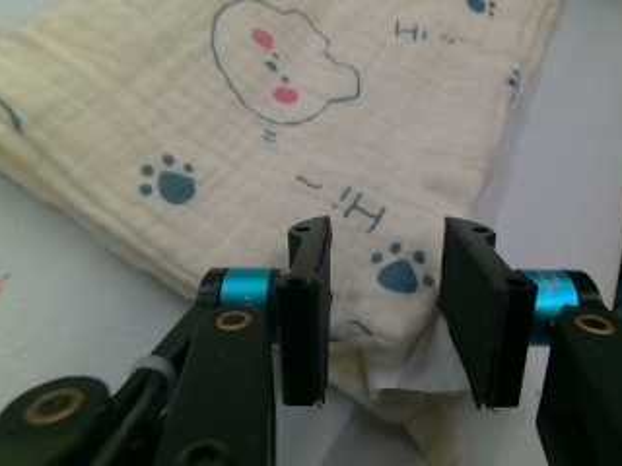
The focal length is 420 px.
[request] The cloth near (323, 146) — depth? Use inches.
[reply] Approximately 5.2 inches.
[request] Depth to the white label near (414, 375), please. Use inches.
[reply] Roughly 3.6 inches from the viewpoint.
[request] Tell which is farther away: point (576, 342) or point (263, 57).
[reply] Point (263, 57) is further away.
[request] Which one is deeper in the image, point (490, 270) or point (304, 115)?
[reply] Point (304, 115) is the farther one.
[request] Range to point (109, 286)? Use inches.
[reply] 4.5 inches.
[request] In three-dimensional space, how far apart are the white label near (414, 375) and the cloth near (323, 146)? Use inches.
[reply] Just about 2.9 inches.
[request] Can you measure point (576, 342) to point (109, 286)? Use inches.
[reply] Roughly 4.2 inches.
